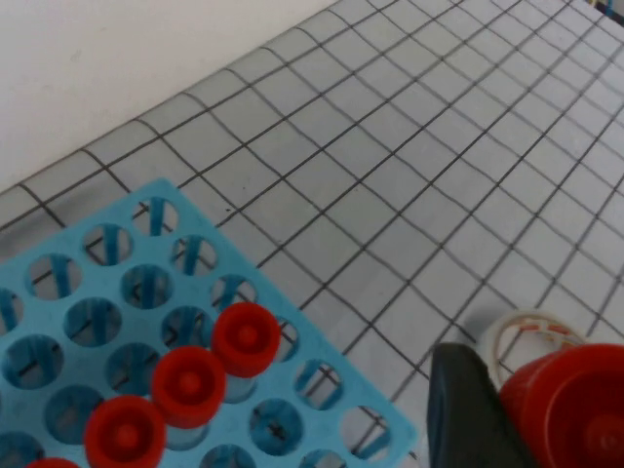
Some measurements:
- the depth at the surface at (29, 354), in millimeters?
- about 303 millimeters
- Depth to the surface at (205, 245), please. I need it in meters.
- about 0.382 meters
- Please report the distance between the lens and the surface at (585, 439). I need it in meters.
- about 0.099 meters
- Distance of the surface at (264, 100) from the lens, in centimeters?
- about 48.8 centimeters
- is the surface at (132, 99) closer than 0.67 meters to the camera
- yes
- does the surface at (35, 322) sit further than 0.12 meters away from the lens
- yes
